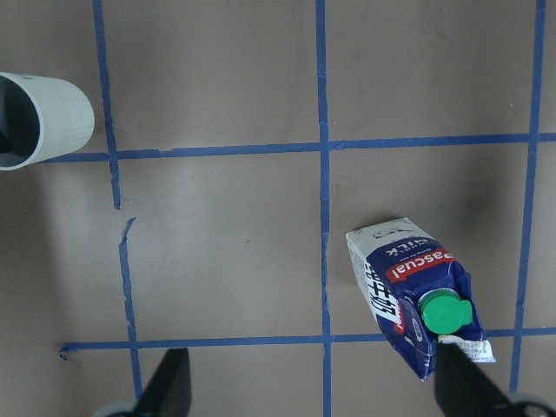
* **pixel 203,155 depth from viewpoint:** 18.3 inches
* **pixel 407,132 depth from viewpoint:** 18.0 inches
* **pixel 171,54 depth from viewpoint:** 17.5 inches
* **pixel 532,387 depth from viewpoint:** 20.2 inches
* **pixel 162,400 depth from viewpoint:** 4.5 inches
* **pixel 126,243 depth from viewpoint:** 19.2 inches
